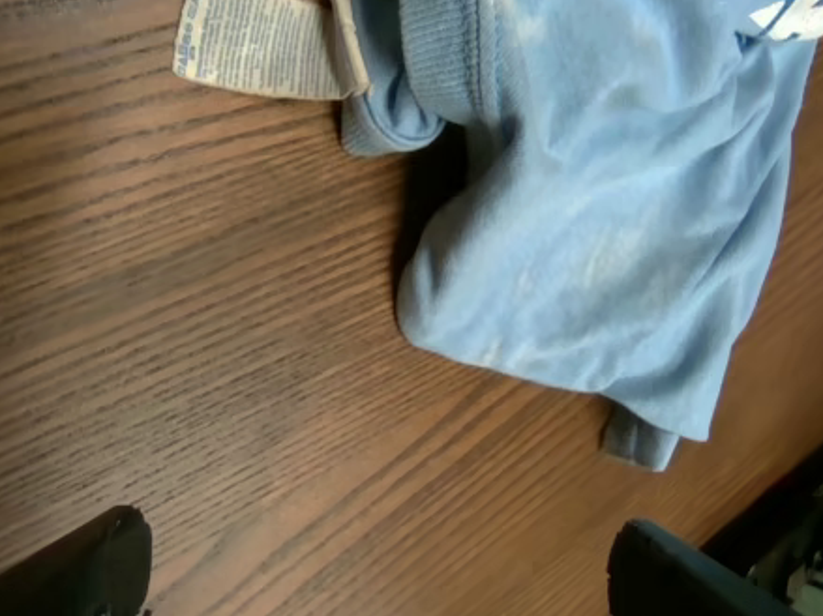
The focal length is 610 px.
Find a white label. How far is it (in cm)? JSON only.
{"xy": [263, 44], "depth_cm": 15.2}
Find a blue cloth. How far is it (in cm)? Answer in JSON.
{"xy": [583, 276], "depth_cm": 22.4}
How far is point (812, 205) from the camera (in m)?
0.312
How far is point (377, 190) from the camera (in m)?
0.183
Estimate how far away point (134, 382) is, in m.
0.164
